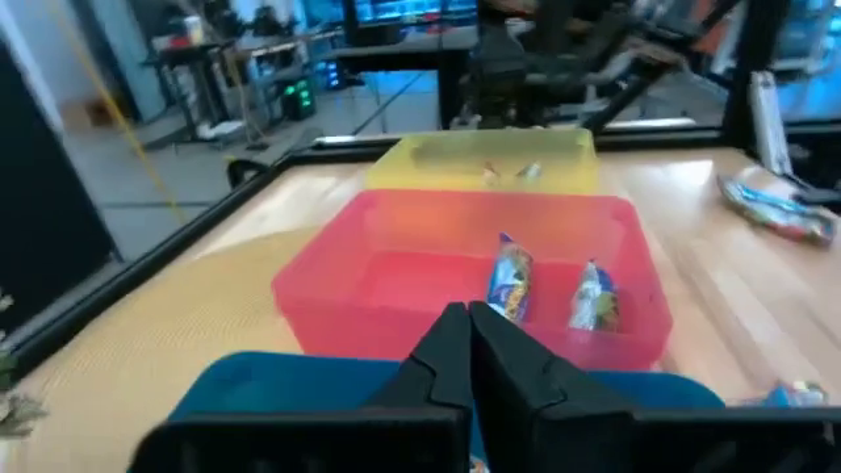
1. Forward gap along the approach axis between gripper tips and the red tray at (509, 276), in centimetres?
It's 23.3 cm.
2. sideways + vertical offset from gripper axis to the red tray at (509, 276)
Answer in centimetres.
It's 6.1 cm to the right and 9.5 cm down.
